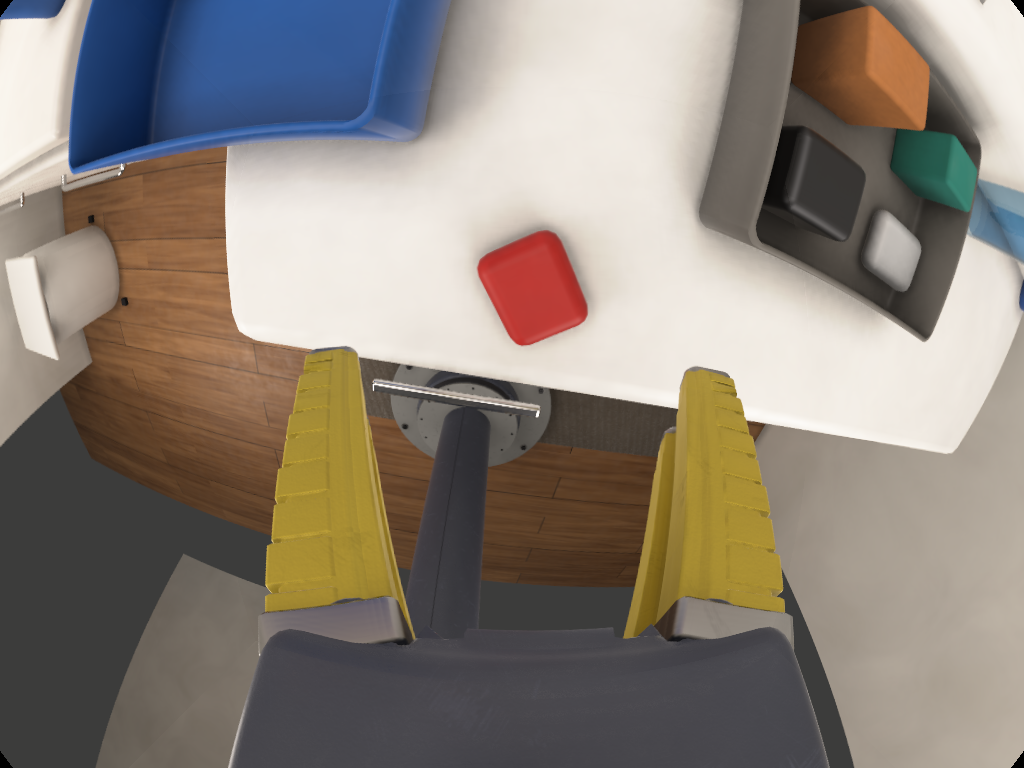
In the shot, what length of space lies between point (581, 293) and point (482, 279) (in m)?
0.055

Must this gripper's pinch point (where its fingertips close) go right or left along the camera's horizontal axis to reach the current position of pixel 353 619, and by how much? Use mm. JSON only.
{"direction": "left", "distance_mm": 28}

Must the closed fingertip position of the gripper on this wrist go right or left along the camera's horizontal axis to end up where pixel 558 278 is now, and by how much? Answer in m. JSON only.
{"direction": "right", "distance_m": 0.021}

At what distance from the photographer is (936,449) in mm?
323

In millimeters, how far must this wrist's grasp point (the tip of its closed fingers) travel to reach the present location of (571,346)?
104

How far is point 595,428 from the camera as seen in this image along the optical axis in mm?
1342

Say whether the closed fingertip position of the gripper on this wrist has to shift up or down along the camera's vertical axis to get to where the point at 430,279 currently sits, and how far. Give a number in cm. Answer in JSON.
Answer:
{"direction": "up", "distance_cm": 6.9}

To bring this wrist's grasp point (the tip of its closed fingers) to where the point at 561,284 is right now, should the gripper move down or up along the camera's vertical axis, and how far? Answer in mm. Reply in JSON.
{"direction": "up", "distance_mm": 61}

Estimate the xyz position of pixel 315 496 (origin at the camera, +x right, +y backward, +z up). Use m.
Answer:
(-0.042, -0.071, -0.024)

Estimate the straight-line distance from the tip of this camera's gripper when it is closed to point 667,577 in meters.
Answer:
0.089

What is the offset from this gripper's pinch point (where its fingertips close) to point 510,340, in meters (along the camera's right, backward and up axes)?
(-0.005, -0.090, 0.035)

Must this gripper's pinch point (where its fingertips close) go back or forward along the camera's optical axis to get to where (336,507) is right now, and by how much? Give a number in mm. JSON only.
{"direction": "back", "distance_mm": 77}

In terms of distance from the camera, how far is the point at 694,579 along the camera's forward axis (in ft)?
0.197

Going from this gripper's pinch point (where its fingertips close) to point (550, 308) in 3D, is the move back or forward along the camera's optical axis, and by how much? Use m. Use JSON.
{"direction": "forward", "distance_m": 0.058}

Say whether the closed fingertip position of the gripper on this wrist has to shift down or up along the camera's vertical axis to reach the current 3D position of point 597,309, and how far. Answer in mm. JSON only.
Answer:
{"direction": "up", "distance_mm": 53}

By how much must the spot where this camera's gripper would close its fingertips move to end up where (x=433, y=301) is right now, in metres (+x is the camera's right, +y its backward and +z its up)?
(-0.051, -0.076, 0.057)

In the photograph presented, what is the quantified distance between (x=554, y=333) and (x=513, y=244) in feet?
0.184

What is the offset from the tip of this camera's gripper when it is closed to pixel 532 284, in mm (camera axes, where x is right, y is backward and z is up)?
(7, -51, 60)

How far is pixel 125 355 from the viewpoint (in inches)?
45.83

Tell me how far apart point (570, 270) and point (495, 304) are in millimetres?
45
